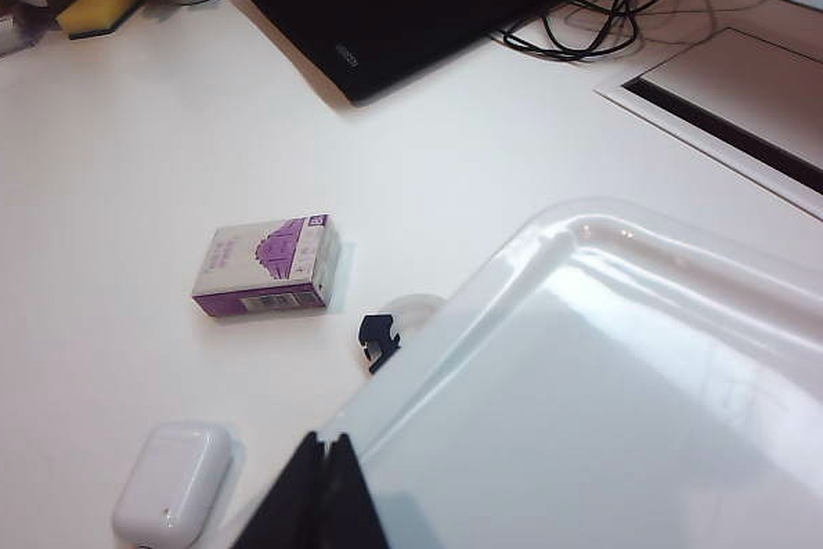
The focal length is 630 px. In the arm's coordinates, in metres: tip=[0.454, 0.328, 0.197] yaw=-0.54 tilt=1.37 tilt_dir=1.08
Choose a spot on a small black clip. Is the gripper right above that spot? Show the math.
Small black clip: pixel (375, 338)
Where the gripper would land: below the picture
Error right in the picture: about -0.038 m
Error up in the picture: about 0.139 m
Picture right, in the arm's axes = (cos(yaw), sin(yaw)) = (cos(-0.54), sin(-0.54)) = (0.858, -0.514)
Picture up, in the arm's axes = (-sin(yaw), cos(yaw)) = (0.514, 0.858)
Move = error right * picture right + error up * picture up = -0.038 * (0.858, -0.514) + 0.139 * (0.514, 0.858) = (0.039, 0.139) m
New position = tip + move = (0.454, 0.328) + (0.039, 0.139) = (0.493, 0.467) m
Length of the move = sqrt(0.039^2 + 0.139^2) = 0.144 m
Lined up (within 0.02 m)? 0.144 >= 0.02, so no
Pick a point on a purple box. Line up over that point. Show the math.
Purple box: pixel (262, 266)
Where the gripper would land: below the picture
Error right in the picture: about -0.103 m
Error up in the picture: about 0.190 m
Picture right, in the arm's axes = (cos(yaw), sin(yaw)) = (cos(-0.54), sin(-0.54)) = (0.858, -0.514)
Picture up, in the arm's axes = (-sin(yaw), cos(yaw)) = (0.514, 0.858)
Move = error right * picture right + error up * picture up = -0.103 * (0.858, -0.514) + 0.190 * (0.514, 0.858) = (0.009, 0.216) m
New position = tip + move = (0.454, 0.328) + (0.009, 0.216) = (0.463, 0.544) m
Length of the move = sqrt(0.009^2 + 0.216^2) = 0.216 m
Already lined up (within 0.02 m)? 0.216 >= 0.02, so no
